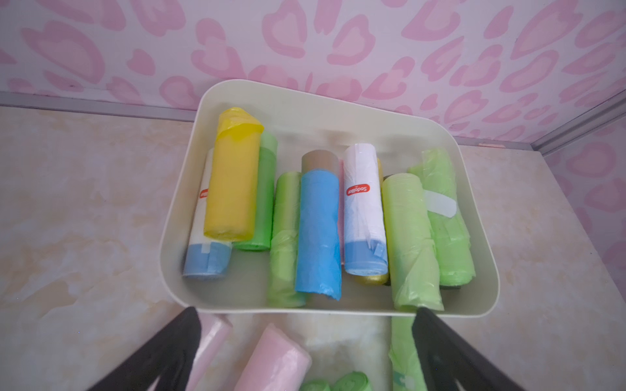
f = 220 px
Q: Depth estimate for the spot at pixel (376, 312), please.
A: Roughly 20.7 cm.
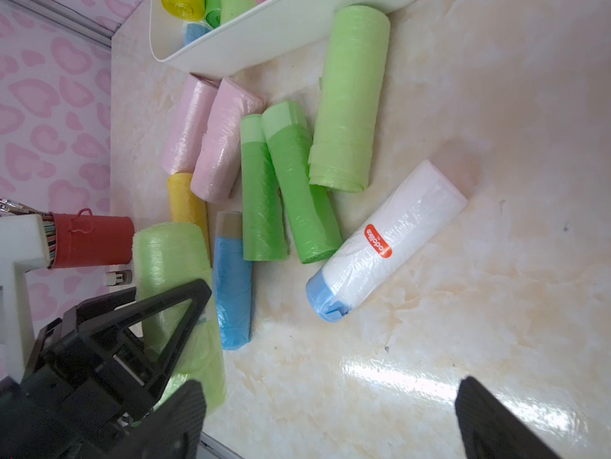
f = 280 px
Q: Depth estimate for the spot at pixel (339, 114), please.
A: Roughly 23.3 cm.
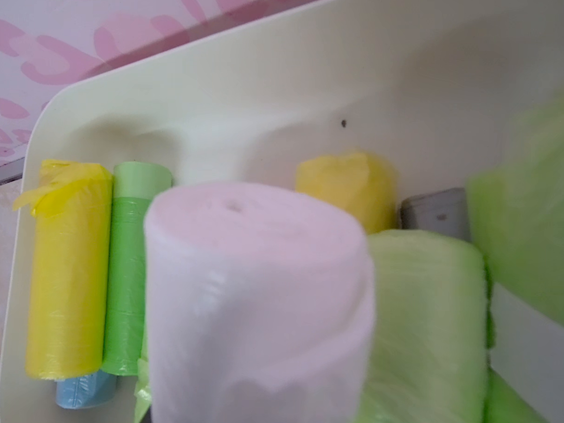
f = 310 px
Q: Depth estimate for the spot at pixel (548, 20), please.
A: Roughly 16.4 cm.
